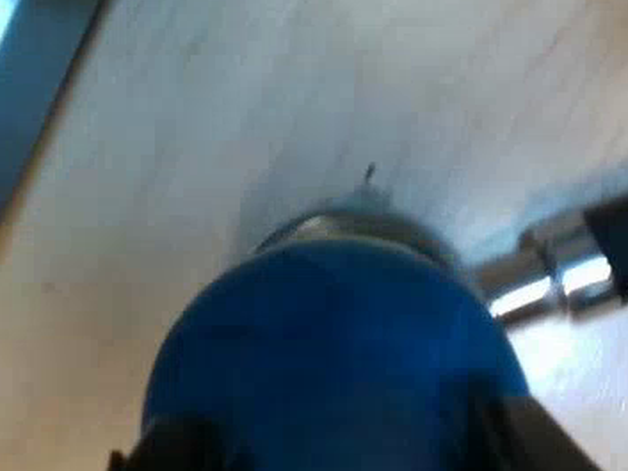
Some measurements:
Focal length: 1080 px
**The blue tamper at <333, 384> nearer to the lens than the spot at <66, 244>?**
Yes.

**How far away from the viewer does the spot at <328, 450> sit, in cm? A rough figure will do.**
10 cm.

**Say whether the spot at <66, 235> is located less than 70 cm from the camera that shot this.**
Yes.

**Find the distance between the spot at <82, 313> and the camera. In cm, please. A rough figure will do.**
28 cm.

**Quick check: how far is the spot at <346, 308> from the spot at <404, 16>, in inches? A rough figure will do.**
7 in.

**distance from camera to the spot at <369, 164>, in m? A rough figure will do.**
0.28 m.

